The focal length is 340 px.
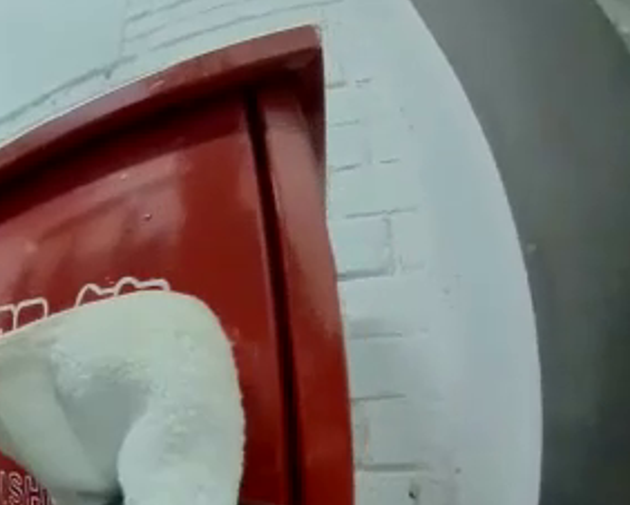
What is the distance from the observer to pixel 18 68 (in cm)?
56.5

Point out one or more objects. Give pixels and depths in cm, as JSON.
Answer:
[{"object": "white cloth", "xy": [132, 443], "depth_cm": 6.9}]

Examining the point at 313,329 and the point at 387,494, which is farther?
the point at 387,494

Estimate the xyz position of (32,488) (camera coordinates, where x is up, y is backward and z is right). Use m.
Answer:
(-0.099, -0.085, -0.114)

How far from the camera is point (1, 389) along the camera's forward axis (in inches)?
2.76

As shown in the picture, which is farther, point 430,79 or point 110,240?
point 430,79

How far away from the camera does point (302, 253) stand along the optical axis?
0.408 feet

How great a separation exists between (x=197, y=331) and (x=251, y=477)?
0.054 m

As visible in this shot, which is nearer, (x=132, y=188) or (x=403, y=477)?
(x=132, y=188)

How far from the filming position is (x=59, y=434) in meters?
0.072

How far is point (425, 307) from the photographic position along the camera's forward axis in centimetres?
35.5

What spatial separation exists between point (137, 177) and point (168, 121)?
0.033 m

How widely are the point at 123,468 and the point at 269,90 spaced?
0.519 ft

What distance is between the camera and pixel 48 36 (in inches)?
23.25

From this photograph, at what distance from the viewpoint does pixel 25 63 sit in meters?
0.566

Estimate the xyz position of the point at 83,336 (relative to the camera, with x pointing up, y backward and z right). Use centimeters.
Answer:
(-2.3, -7.9, -6.5)

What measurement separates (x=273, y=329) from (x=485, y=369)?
0.973 ft

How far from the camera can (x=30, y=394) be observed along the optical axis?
72 mm
